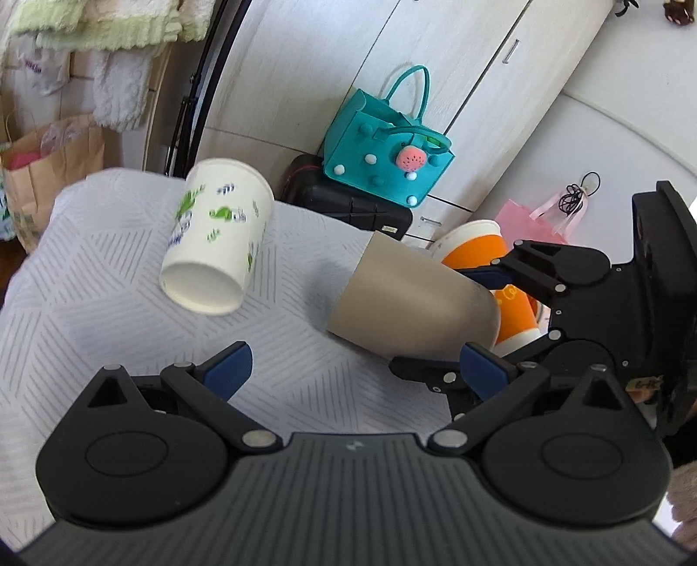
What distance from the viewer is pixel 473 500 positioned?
0.134ft

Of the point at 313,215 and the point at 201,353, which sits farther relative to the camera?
the point at 313,215

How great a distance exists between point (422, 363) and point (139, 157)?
1094mm

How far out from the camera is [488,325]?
0.20 metres

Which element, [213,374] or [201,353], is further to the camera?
[201,353]

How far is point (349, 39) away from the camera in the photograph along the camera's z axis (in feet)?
2.25

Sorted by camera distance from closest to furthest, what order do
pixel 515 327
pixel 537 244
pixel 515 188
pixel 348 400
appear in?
1. pixel 348 400
2. pixel 537 244
3. pixel 515 327
4. pixel 515 188

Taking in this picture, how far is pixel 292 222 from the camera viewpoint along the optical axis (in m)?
0.30

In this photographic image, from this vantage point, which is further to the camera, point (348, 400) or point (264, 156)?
point (264, 156)

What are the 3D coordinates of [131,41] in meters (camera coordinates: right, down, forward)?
(-0.349, -0.358, 0.323)

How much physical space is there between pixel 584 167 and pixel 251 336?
1.12 m

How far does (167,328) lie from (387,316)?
5.35 inches

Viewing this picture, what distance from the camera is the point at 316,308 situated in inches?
9.50

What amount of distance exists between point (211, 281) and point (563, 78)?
51.77 inches

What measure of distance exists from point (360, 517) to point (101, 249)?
226 millimetres

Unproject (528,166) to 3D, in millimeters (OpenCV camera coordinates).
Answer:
(670, -388, 1064)

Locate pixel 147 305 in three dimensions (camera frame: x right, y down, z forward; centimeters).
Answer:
(-12.6, 2.3, 17.1)

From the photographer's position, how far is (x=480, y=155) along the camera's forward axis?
1.06 metres

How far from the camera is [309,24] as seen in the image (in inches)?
24.82

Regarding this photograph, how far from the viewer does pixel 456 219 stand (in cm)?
126.5

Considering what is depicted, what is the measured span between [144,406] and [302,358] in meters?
0.14

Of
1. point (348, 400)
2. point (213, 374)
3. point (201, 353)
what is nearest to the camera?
point (213, 374)

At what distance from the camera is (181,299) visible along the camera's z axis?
0.592ft
